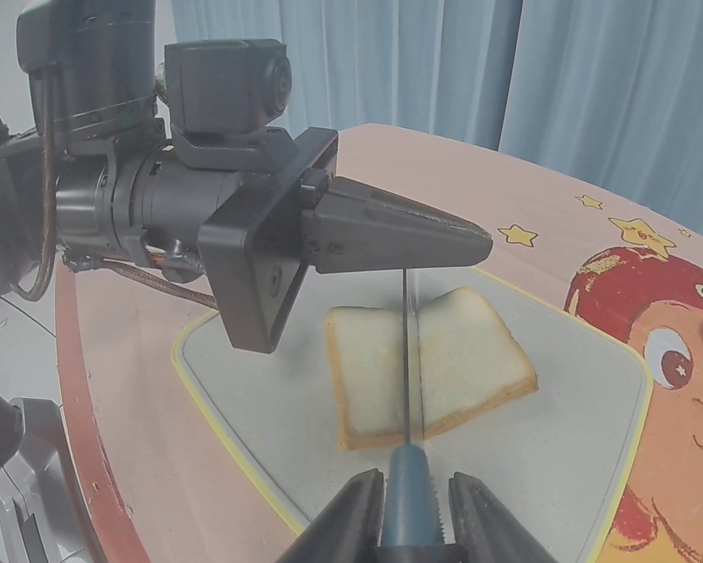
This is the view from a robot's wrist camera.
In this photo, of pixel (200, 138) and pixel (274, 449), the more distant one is pixel (274, 449).
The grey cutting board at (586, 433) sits 11.4 cm from the camera.
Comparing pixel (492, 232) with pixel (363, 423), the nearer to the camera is pixel (363, 423).
